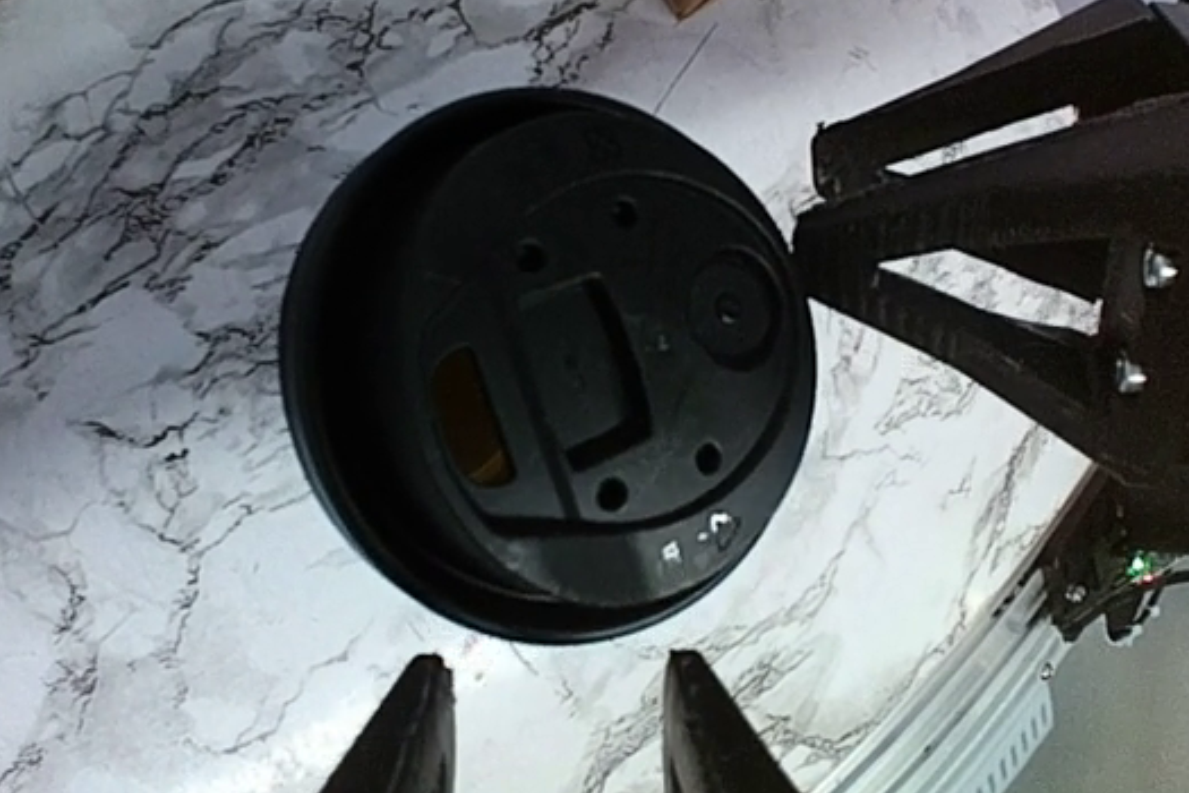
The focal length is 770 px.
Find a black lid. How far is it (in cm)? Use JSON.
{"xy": [549, 334], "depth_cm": 10.3}
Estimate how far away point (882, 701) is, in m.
0.272
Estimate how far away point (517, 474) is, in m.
0.098
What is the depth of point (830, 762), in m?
0.257
